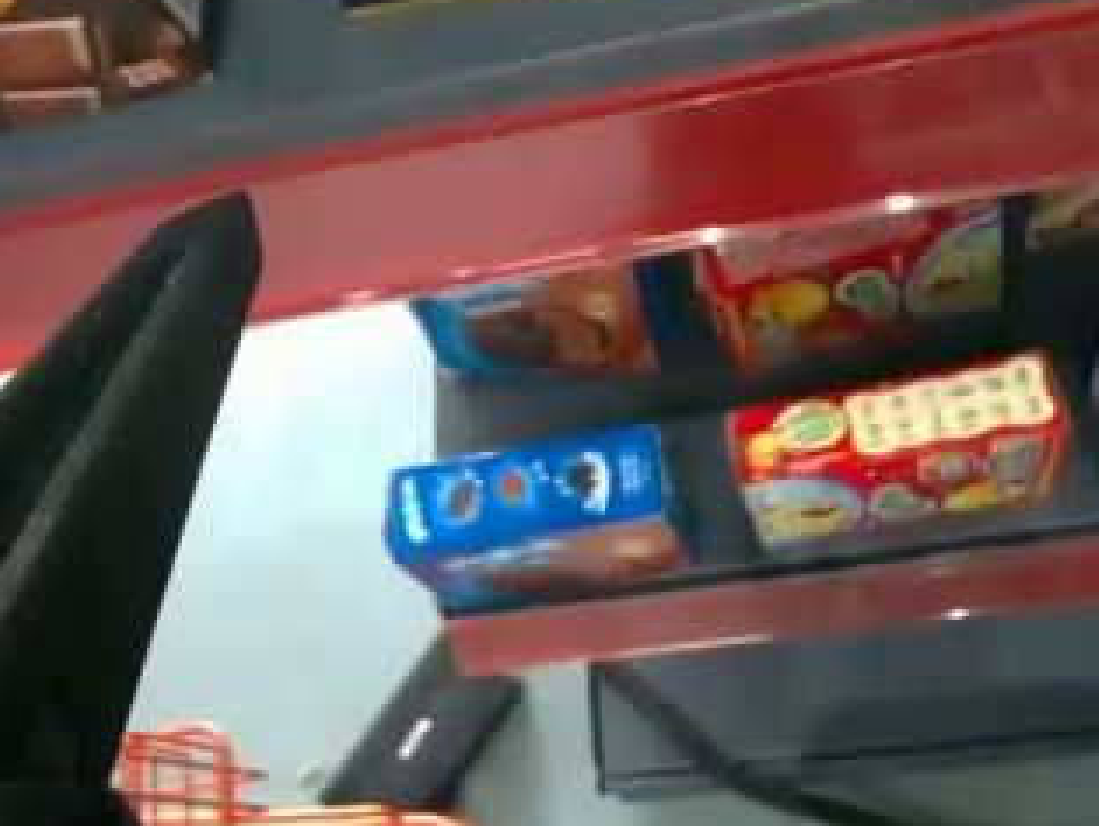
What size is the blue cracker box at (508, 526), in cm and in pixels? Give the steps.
Actual size: about 13.5 cm
Edge pixels: (388, 548), (671, 498)
Apparent size = sqrt((671 - 388)^2 + (548 - 498)^2) = 287 px
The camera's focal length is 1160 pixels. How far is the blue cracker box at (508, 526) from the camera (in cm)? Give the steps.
Depth = focal length * actual size / apparent size = 1160 * 13.5 / 287 = 54.6 cm
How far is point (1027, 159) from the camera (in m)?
0.235
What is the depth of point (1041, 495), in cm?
55.4
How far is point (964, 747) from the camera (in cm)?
88.8
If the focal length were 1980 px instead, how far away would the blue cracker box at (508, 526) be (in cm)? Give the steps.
Depth = focal length * actual size / apparent size = 1980 * 13.5 / 287 = 93.1 cm
